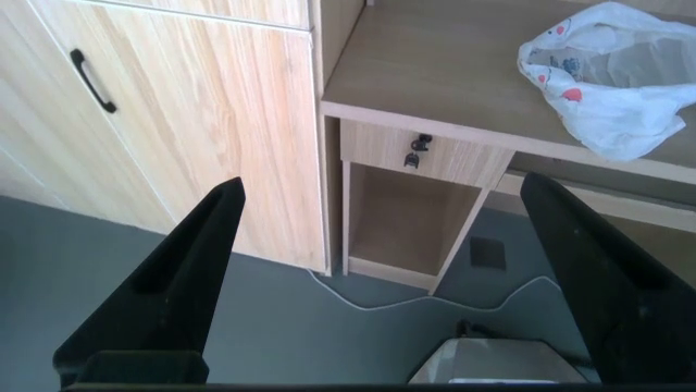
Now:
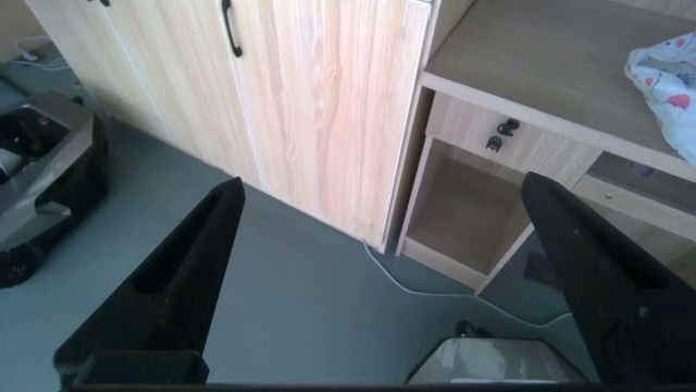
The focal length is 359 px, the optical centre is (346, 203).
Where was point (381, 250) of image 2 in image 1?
[327, 274]
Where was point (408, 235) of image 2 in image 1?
[351, 254]
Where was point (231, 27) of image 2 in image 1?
[92, 83]
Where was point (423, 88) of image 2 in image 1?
[326, 117]
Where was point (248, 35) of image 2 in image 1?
[117, 88]
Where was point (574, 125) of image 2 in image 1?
[483, 132]
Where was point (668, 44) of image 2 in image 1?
[550, 32]
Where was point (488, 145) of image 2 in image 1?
[406, 162]
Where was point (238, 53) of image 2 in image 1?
[111, 109]
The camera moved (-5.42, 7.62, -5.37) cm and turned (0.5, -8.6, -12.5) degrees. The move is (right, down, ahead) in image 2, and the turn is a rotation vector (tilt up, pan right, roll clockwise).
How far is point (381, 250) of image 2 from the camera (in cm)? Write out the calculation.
Match in image 1: (327, 274)
Lens distortion: small
Corrected for the turn = (327, 274) rotated by (-0.5, 8.6, 12.5) degrees = (365, 277)
Shift in y = 277 - 250 = 27 px
Pixels from centre = 277 - 203 = 74 px
Depth = (focal length * move down - pixels from centre * move ahead) / shift = (359 * 7.62 - 74 * (-5.37)) / 27 = (2735.58 - (-397.38)) / 27 = 3132.96 / 27 = 116.0 cm
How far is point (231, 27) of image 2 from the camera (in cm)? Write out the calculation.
Match in image 1: (92, 83)
Lens distortion: small
Corrected for the turn = (92, 83) rotated by (-0.5, 8.6, 12.5) degrees = (194, 54)
Shift in x = 194 - 231 = -37 px
Pixels from centre = 194 - 346 = -152 px
Depth = (focal length * move right - pixels from centre * move ahead) / shift = (359 * (-5.42) - (-152) * (-5.37)) / (-37) = (-1945.78 - 816.24) / (-37) = -2762.02 / (-37) = 74.6 cm
